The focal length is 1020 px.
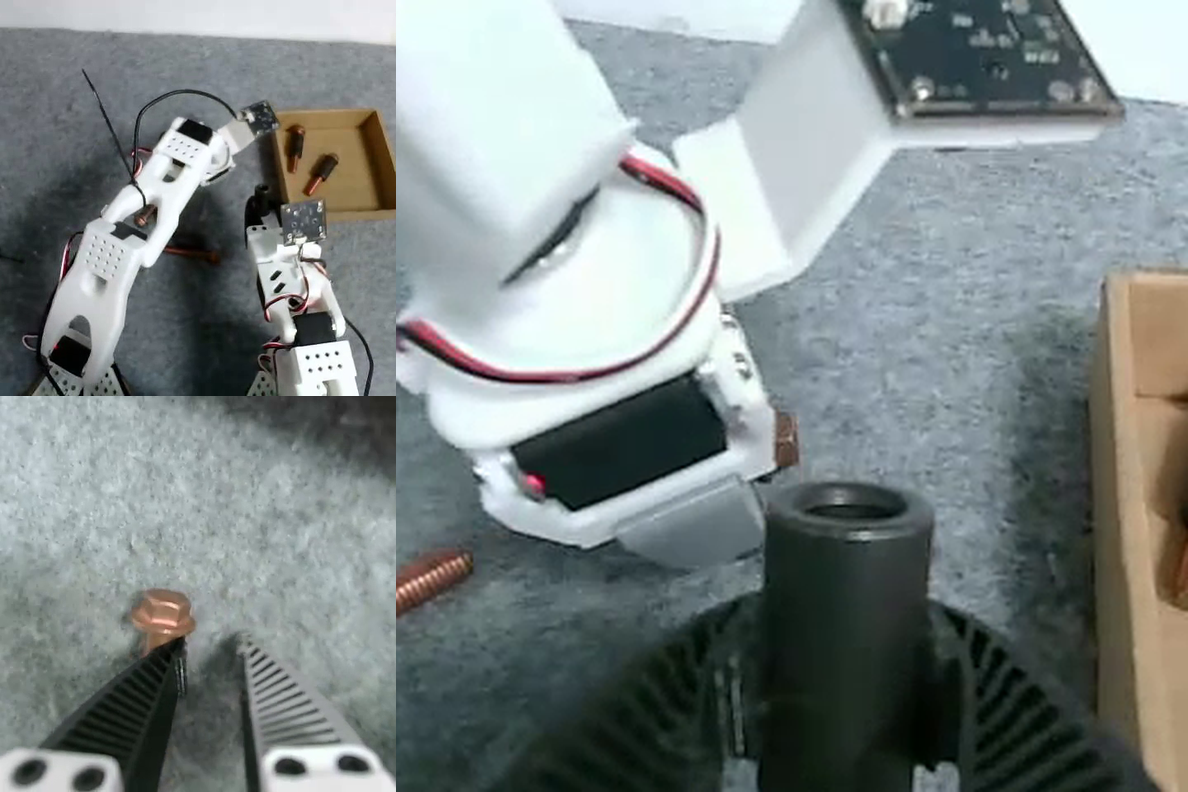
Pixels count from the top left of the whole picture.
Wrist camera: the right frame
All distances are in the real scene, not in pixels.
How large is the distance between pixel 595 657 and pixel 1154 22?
31.6 cm

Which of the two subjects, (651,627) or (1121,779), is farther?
(651,627)

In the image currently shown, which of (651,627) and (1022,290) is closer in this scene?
(651,627)

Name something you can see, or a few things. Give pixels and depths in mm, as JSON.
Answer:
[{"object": "black sleeve", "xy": [844, 569], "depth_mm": 108}]

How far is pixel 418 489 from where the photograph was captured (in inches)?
10.27

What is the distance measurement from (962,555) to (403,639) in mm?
126

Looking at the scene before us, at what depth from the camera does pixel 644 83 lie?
1.352ft

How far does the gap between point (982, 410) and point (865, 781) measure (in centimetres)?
17.3

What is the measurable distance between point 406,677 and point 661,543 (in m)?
0.065

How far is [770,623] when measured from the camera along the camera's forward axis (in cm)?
11.4

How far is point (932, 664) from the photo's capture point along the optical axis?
0.114 metres

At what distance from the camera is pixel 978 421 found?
10.76 inches

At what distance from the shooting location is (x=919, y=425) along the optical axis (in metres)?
0.272

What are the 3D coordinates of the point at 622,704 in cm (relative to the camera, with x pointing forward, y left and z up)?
(9.9, 1.6, -3.0)

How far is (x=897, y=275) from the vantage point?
321mm

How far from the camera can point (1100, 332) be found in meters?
0.254

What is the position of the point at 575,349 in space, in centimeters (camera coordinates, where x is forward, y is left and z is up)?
(16.9, 3.4, 0.7)

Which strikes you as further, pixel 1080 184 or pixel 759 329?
pixel 1080 184
